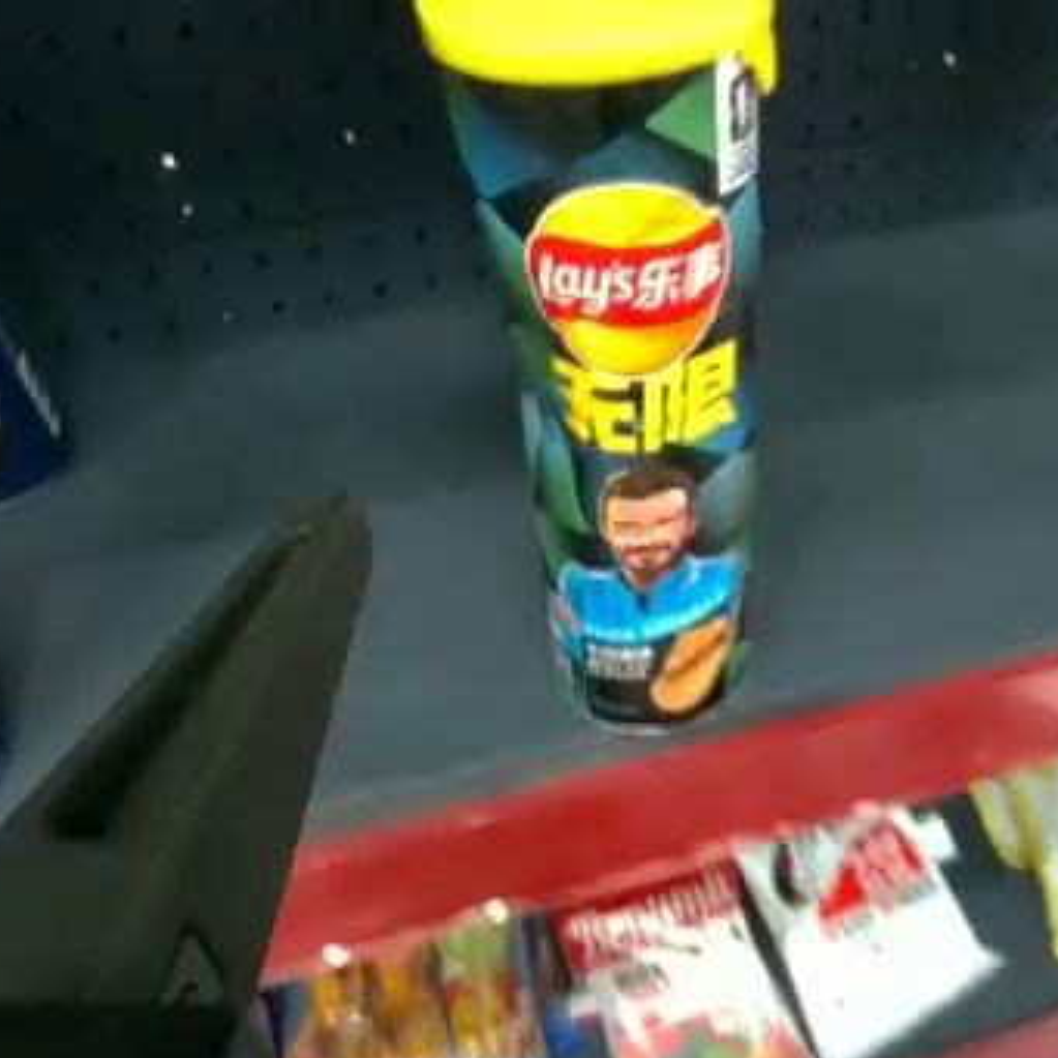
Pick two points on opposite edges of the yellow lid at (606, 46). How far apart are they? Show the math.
Real size ≈ 6.4 cm
Edges: (429, 46), (774, 46)
Size in pixels = 774 − 429 = 345 px
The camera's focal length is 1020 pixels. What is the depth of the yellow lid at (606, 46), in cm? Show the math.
Distance from the camera = focal length × real size / size in pixels = 1020 × 6.4 / 345 = 18.9 cm
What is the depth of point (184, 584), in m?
0.370
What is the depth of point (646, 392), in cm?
22.6
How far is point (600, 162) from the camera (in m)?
0.190
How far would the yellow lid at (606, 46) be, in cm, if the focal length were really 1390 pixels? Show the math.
Distance from the camera = focal length × real size / size in pixels = 1390 × 6.4 / 345 = 25.8 cm
